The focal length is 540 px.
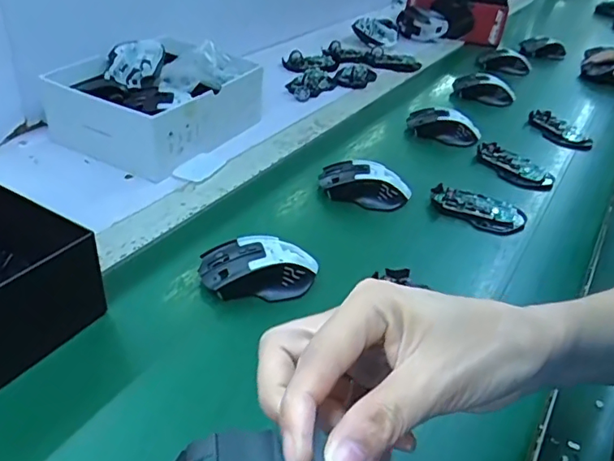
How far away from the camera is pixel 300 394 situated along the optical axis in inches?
7.38

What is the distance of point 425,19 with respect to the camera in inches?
50.84

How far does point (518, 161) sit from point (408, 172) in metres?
0.16

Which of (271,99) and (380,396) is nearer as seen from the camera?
(380,396)

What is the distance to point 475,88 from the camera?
966 millimetres

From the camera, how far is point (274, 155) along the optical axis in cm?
76.7

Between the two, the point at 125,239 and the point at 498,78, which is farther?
the point at 498,78

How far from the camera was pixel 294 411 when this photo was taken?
7.25 inches

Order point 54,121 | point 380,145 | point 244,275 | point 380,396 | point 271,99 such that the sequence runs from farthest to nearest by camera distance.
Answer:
point 271,99, point 380,145, point 54,121, point 244,275, point 380,396

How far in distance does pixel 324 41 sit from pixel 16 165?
0.68m

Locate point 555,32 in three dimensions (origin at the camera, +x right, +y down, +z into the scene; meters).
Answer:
(0.577, -0.459, 1.253)

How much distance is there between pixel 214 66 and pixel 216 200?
0.24 metres

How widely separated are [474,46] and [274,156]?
667 millimetres

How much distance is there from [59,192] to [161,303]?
0.755 ft

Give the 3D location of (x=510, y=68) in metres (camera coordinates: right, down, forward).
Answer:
(0.401, -0.320, 1.066)

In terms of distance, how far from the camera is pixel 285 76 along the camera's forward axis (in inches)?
40.78

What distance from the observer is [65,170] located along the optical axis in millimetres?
681

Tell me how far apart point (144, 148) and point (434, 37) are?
868mm

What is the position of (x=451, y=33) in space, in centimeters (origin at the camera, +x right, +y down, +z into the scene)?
(36.3, -49.3, 135.4)

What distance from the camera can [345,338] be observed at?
207 mm

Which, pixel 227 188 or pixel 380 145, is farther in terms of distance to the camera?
pixel 380 145

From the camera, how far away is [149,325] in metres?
0.49

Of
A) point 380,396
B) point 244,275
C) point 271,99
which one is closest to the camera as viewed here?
point 380,396
